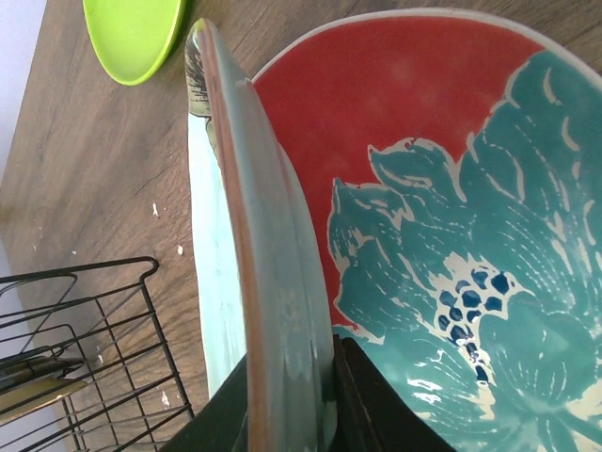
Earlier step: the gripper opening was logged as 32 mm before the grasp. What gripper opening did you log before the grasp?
The gripper opening I logged before the grasp was 32 mm.
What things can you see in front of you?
I can see a red and teal dish with a flower design, another dish held on edge, a lime green dish, a black wire rack and a wooden surface.
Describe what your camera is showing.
A dark gripper is at a dish seen edge-on, beside a red dish with a teal flower design, with a lime green dish and a black wire rack nearby on a brown wood-look surface.
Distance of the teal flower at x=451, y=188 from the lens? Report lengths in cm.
14.3 cm.
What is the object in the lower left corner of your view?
A black wire rack
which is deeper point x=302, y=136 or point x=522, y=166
Point x=302, y=136.
